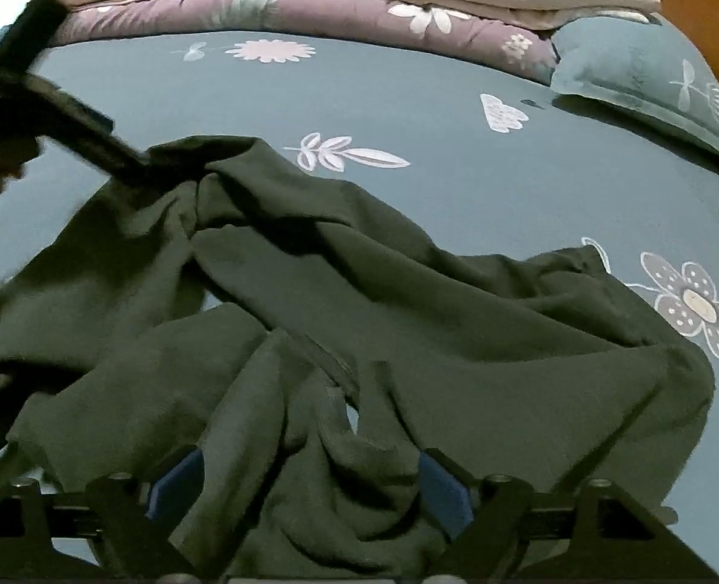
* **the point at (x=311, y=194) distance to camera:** 331 mm
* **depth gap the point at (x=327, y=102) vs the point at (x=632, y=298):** 213 mm
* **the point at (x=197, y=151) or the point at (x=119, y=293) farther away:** the point at (x=197, y=151)
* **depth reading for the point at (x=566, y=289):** 305 mm
